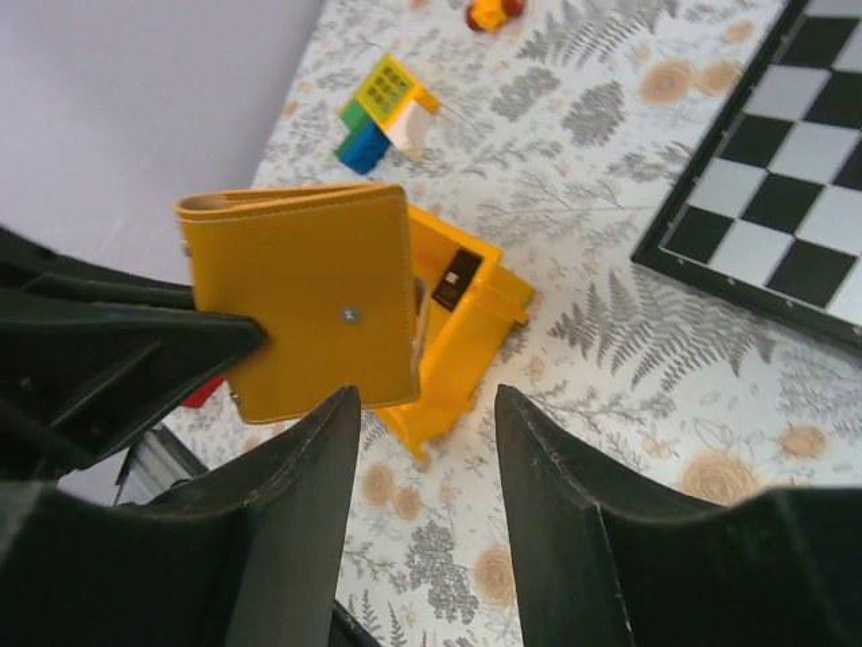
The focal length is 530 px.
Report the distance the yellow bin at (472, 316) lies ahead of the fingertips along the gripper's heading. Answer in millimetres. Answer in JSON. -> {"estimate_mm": 183}
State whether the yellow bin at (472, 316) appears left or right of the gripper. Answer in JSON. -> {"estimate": "right"}
